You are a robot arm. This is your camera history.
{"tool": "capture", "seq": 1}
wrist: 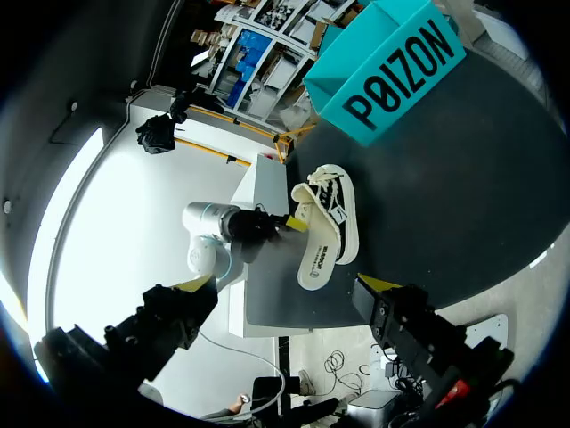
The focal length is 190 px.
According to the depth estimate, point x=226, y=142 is 2307 mm from the camera.
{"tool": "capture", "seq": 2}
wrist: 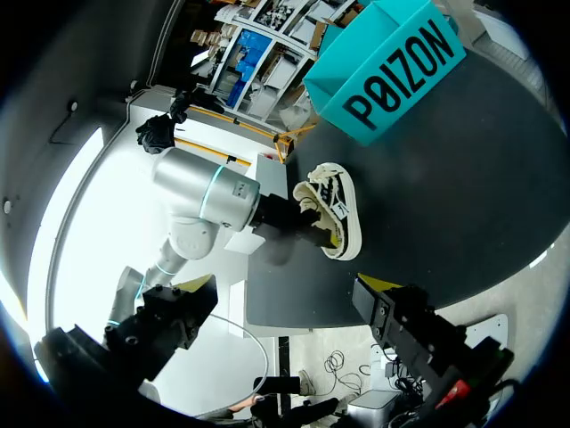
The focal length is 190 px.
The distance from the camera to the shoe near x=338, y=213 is 373 mm.
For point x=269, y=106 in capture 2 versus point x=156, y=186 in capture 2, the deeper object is point x=269, y=106 in capture 2.
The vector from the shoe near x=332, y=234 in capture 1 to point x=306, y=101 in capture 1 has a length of 2350 mm.
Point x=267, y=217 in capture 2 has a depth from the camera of 312 mm.
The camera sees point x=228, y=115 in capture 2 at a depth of 2193 mm.
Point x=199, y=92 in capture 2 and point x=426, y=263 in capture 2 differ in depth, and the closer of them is point x=426, y=263 in capture 2.
